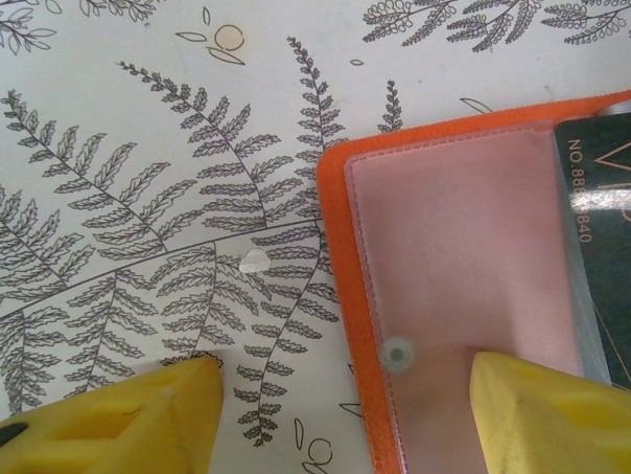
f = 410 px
Operator: Report the card holder seen at (444, 225)'s offset above or below the gripper's aim line in the gripper frame.
Robot: up by 0.028 m
Operator: With depth held fixed, what translation aligns the gripper with the small pale round stud?
Robot: right by 0.013 m and up by 0.001 m
Operator: Determine if the end effector, advanced 0.04 m along its pointing direction, would still be short of the card holder seen at (444, 225). Write 1 for yes and 0 for no.
Robot: 0
Operator: the move, not forward, that aims the claw at the black card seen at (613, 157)?
Robot: right by 0.064 m and up by 0.045 m
Operator: How much more must the gripper move forward for its fingers to be level with the small pale round stud?
Robot: roughly 0.005 m
Operator: Quick one: is the card holder seen at (444, 225) leftward of the tool tip? Write 1 for yes and 0 for no.
Robot: 0
Operator: How much more must the gripper move forward for its fingers to be level with the black card?
Robot: roughly 0.024 m
